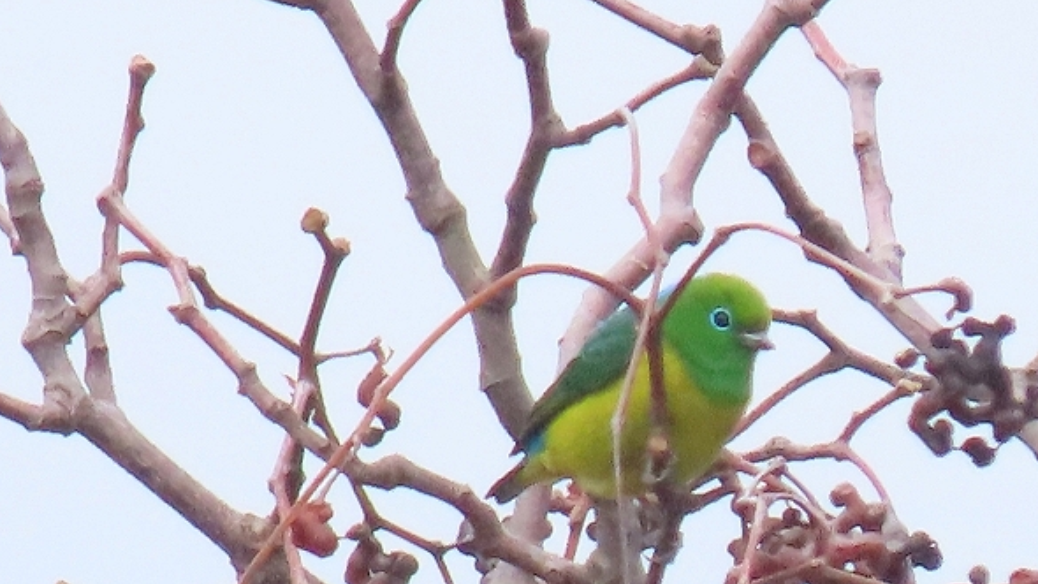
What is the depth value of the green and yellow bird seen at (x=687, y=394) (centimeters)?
97.4 centimeters
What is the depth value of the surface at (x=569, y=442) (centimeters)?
95.2 centimeters
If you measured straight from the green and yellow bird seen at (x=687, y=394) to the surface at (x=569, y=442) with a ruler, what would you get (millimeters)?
47 millimeters
